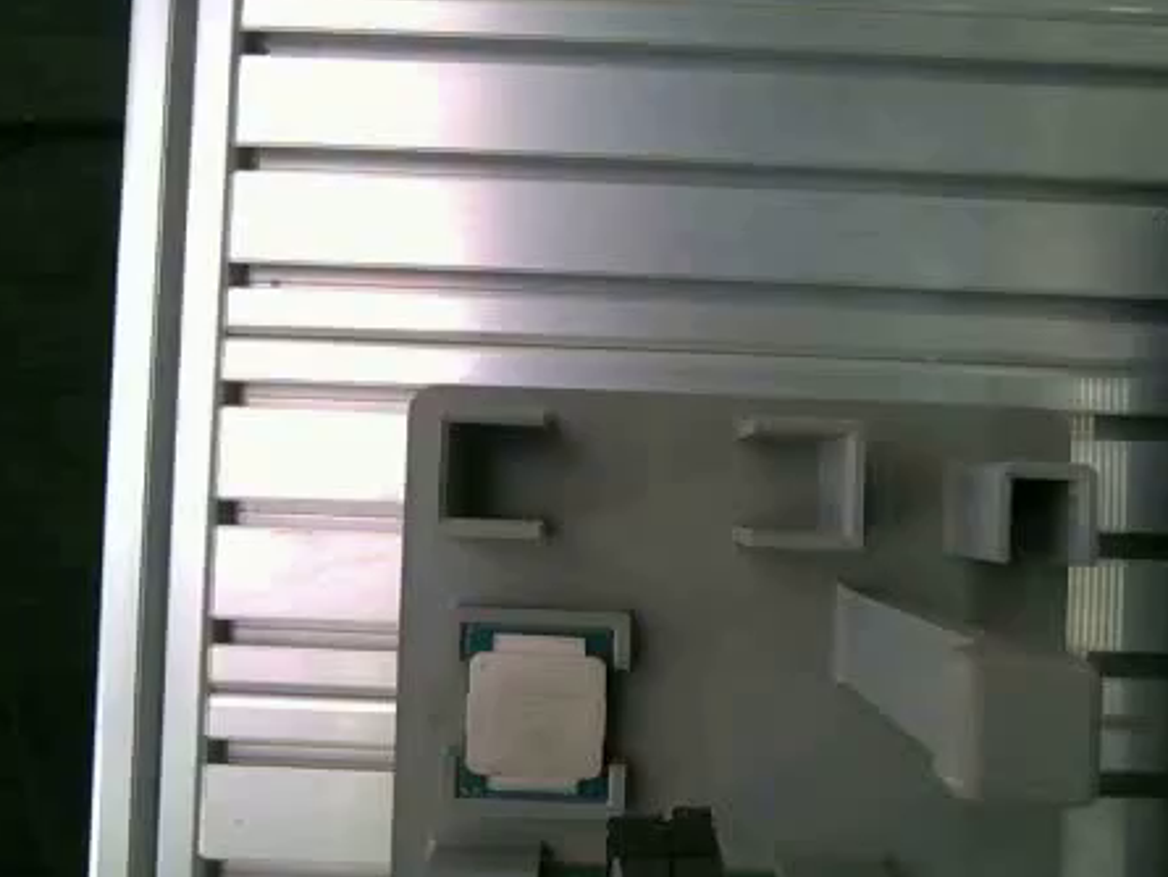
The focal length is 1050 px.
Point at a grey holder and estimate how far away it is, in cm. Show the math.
Pixel: (1006, 718)
Opposite edges: (940, 778), (981, 637)
Span in pixels = sqrt((981 - 940)**2 + (778 - 637)**2) = 147 px
True span ~ 3.0 cm
Depth = focal length * true span / span in pixels = 1050 * 3.0 / 147 = 21.4 cm
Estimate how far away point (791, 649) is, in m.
0.34
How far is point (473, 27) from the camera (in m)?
0.35
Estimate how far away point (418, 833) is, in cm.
33.7
